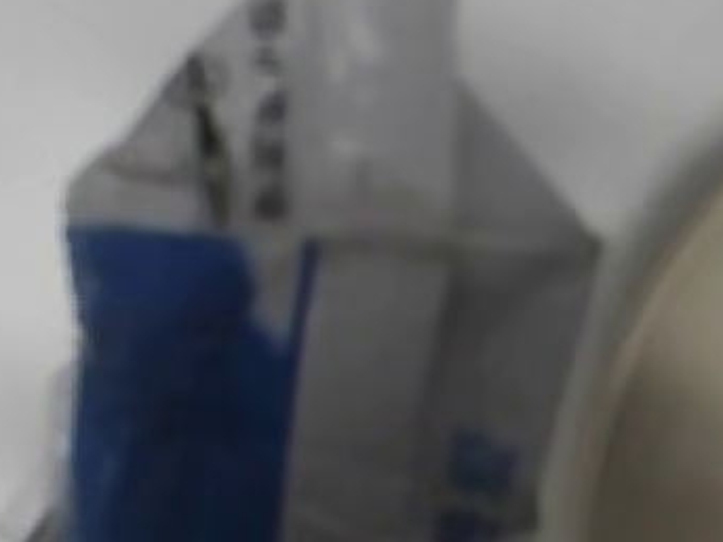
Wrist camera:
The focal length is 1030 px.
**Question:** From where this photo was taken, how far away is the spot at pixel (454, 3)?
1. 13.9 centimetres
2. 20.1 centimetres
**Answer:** 2.

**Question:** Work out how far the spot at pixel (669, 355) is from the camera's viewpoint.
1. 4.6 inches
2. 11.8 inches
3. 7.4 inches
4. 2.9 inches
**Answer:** 3.

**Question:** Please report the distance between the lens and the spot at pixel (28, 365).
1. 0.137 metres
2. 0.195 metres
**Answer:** 2.

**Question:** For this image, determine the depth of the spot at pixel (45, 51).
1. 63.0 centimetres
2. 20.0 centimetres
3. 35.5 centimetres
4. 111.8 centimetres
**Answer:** 2.

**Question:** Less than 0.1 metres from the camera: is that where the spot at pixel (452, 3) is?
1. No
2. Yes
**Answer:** 1.

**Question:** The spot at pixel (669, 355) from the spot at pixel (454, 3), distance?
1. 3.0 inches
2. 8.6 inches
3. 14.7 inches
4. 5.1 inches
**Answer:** 1.

